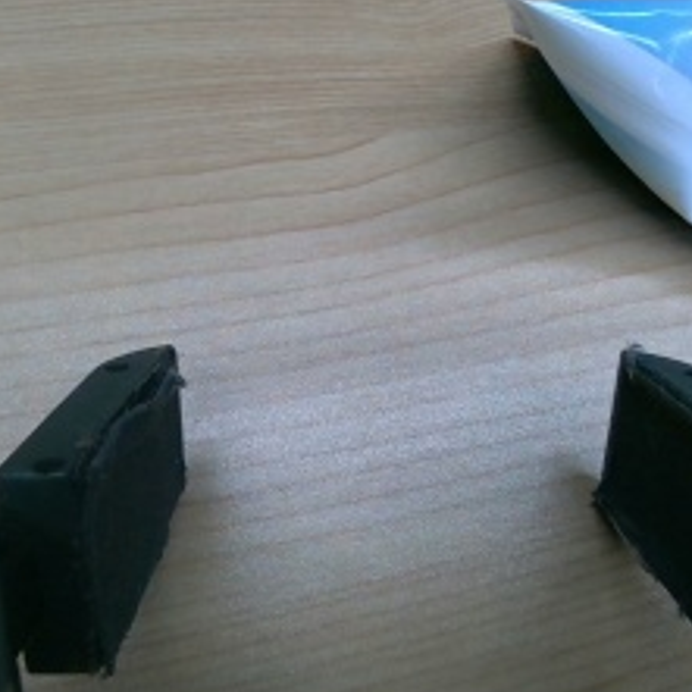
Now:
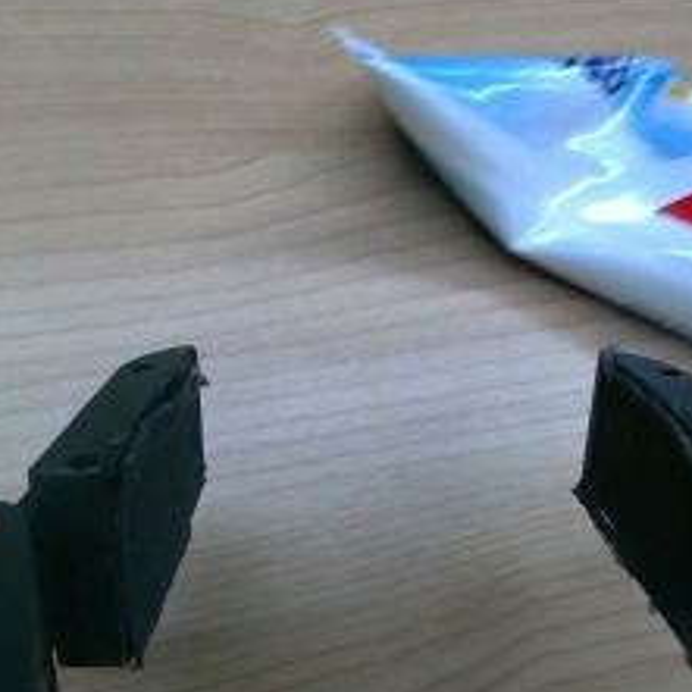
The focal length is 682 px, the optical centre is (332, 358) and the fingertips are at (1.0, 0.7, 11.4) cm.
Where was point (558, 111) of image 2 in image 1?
out of view
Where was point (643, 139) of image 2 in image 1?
out of view
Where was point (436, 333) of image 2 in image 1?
[605, 322]
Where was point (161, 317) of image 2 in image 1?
[286, 314]
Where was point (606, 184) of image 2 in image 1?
out of view
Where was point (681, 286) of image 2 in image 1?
out of view
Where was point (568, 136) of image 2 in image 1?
out of view
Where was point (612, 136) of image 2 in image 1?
out of view
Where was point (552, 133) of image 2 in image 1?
out of view
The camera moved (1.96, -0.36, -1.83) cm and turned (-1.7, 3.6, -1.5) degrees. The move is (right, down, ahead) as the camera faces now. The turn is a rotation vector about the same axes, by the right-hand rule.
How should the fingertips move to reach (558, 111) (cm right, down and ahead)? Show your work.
In image 1: out of view, so can't triangulate
Depth by eye ≈ 13.4 cm
Right of the camera = (x - centre x) × depth / focal length = (558 - 332) × 13.4 / 682 = 4.4 cm
Down from the camera = (y - centre y) × depth / focal length = (111 - 358) × 13.4 / 682 = -4.9 cm
From the fingertips = (right, down, depth) - fingertips = (4.4, -4.9, 13.4) - (1.0, 0.7, 11.4) = (3.4, -5.6, 2.0) cm
Between the fingers? no
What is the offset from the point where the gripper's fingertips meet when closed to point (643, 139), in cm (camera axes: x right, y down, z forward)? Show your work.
In image 1: out of view, so can't triangulate
Depth by eye ≈ 13.5 cm
Right of the camera = (x - centre x) × depth / focal length = (643 - 332) × 13.5 / 682 = 6.2 cm
Down from the camera = (y - centre y) × depth / focal length = (139 - 358) × 13.5 / 682 = -4.3 cm
From the fingertips = (right, down, depth) - fingertips = (6.2, -4.3, 13.5) - (1.0, 0.7, 11.4) = (5.2, -5.0, 2.1) cm
Between the fingers? no
